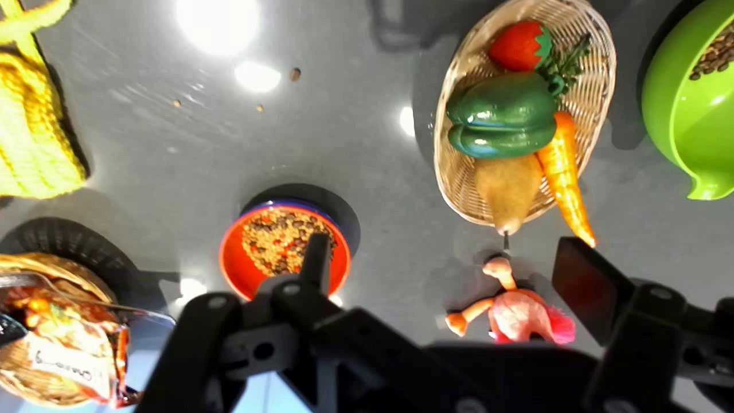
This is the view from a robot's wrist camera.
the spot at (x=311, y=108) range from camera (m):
0.426
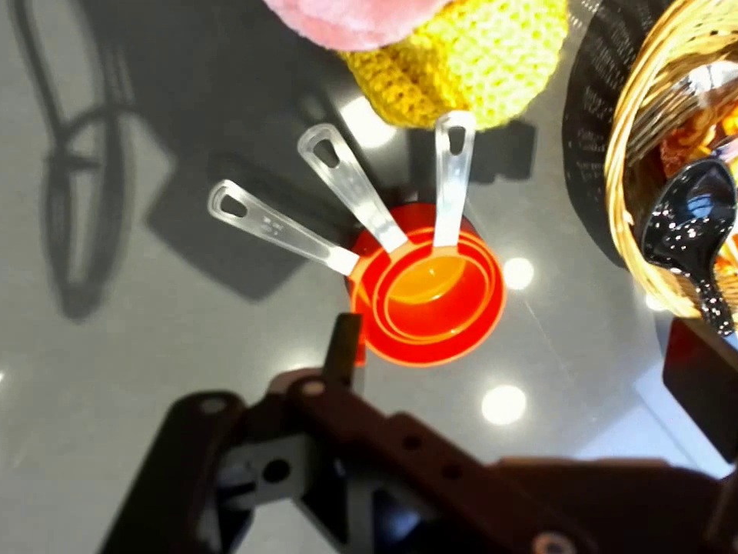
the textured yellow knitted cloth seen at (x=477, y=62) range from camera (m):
0.246
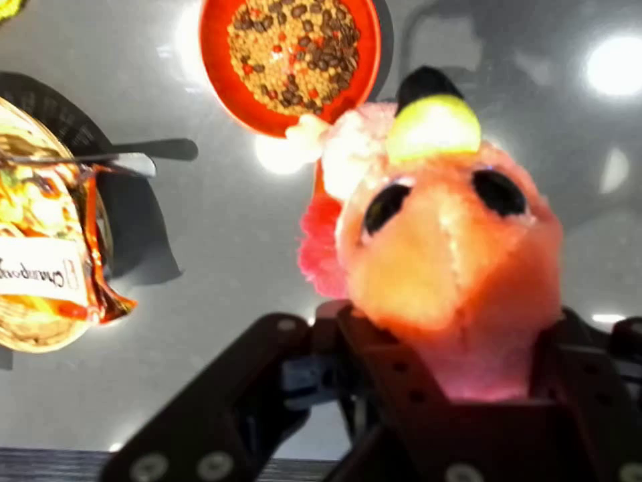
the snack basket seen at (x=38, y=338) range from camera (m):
0.479
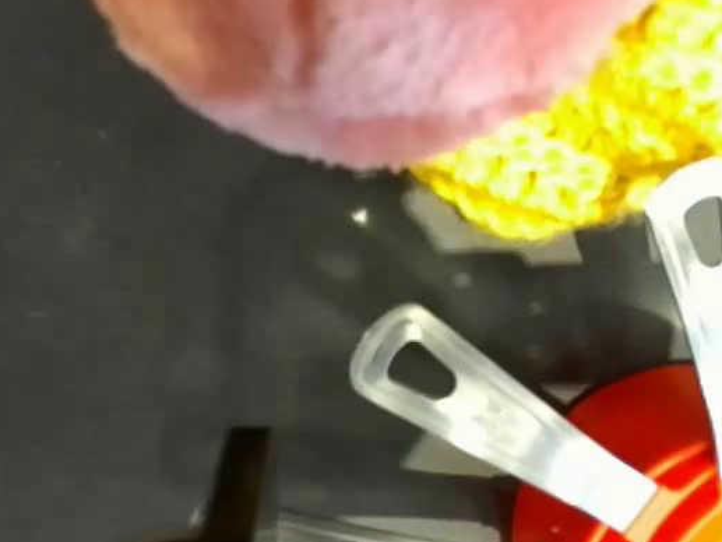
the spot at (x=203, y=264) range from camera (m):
0.249
